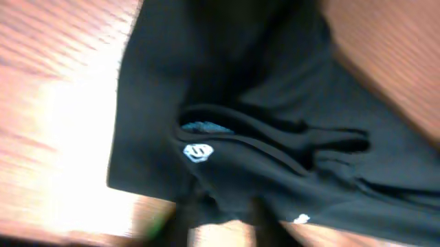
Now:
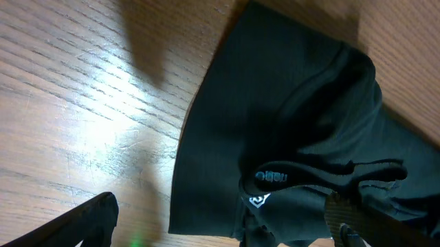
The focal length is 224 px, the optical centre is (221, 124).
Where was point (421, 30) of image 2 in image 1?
out of view
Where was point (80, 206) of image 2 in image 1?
on the gripper
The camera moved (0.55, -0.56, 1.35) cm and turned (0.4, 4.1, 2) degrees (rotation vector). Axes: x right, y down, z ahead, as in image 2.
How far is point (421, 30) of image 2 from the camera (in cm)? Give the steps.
Match in image 1: out of view, so can't triangulate
Depth by eye ~ 15.5 cm
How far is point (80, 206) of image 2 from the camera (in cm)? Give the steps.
Match in image 1: it moves with the camera, so can't triangulate
Depth by eye ~ 7.5 cm
